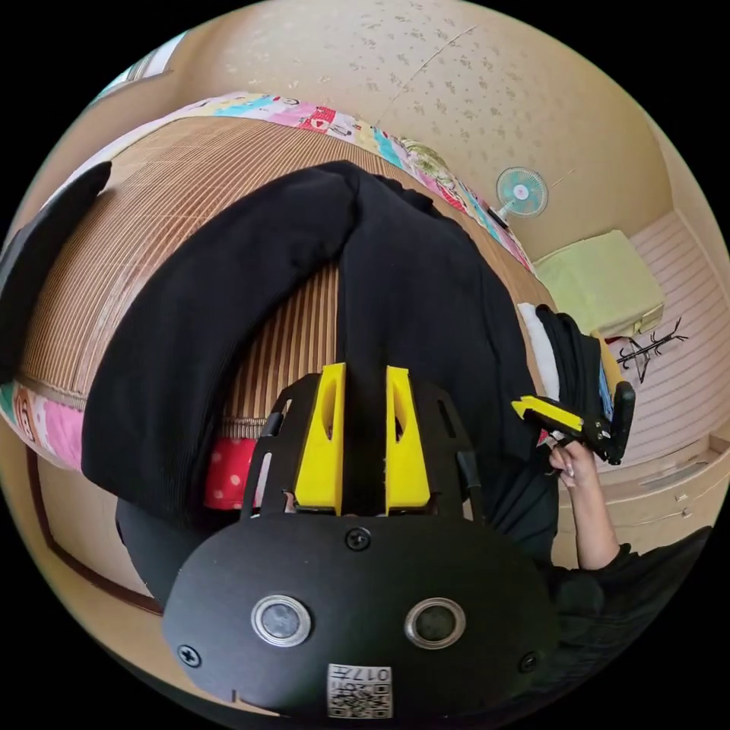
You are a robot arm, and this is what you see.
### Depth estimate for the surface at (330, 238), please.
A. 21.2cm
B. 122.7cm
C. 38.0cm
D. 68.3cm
A

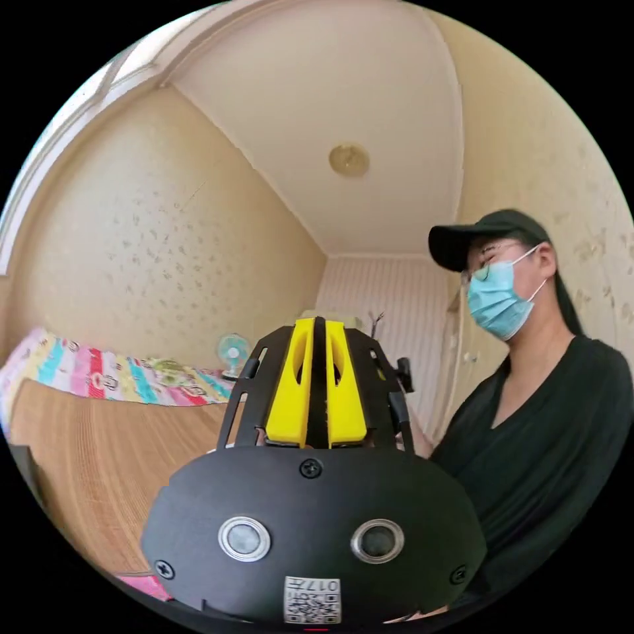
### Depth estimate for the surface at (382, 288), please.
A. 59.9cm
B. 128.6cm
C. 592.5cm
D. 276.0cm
D

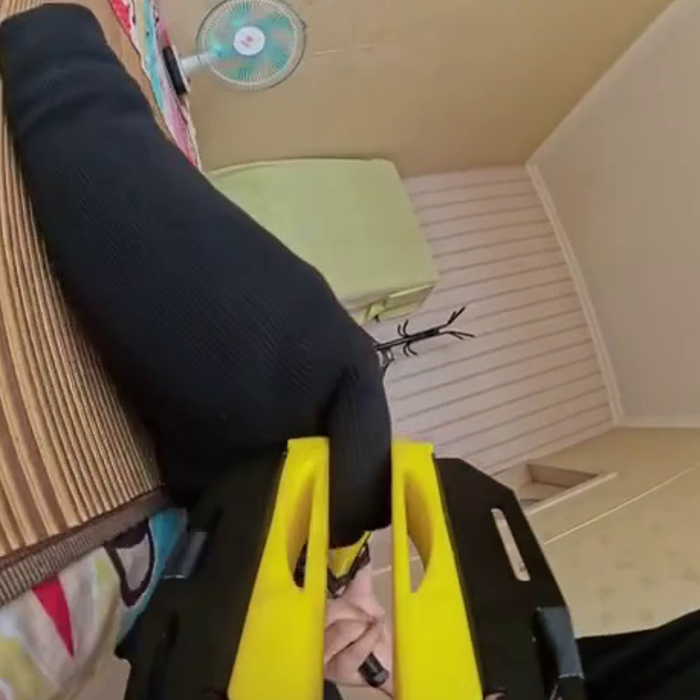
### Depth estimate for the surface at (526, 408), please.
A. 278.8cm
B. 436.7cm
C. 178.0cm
A

